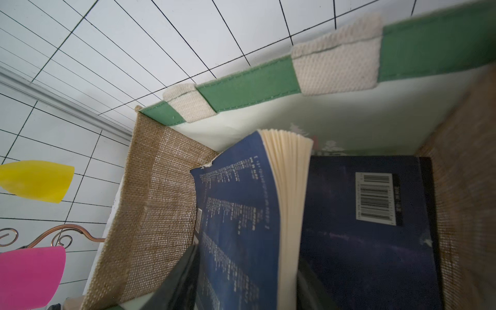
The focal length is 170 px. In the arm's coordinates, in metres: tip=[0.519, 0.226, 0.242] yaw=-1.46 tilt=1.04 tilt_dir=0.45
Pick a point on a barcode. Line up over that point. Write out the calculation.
Barcode: at (376, 199)
Going straight down, the gripper lands at: (287, 253)
Error right in the image ≈ 0.079 m
Error up in the image ≈ 0.038 m
Image right, in the arm's axes = (cos(yaw), sin(yaw)) = (cos(-1.46), sin(-1.46)) = (0.111, -0.994)
Image up, in the arm's axes = (-sin(yaw), cos(yaw)) = (0.994, 0.111)
Move = error right × image right + error up × image up = 0.079 × (0.111, -0.994) + 0.038 × (0.994, 0.111) = (0.047, -0.074) m
Goal = tip + move = (0.519, 0.226) + (0.047, -0.074) = (0.566, 0.152) m
Distance to move = √(0.047² + (-0.074)²) = 0.088 m
Lined up to begin with (within 0.02 m)? 0.088 ≥ 0.02, so no
